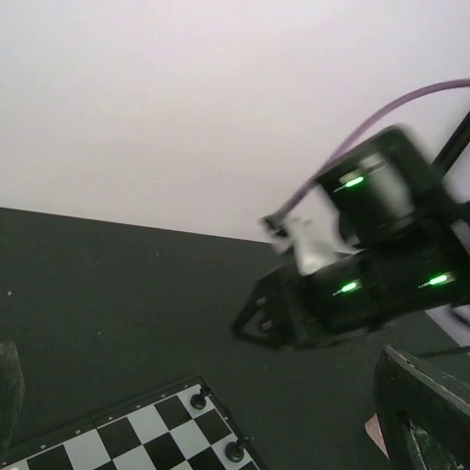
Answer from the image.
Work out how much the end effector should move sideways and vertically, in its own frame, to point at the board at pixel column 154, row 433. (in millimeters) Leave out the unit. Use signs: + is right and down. [-44, 260]
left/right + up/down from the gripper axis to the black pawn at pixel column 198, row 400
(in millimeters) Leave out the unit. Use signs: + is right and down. [-1, 263]
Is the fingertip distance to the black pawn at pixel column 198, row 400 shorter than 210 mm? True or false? False.
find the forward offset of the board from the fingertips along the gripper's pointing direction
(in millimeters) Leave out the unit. 180
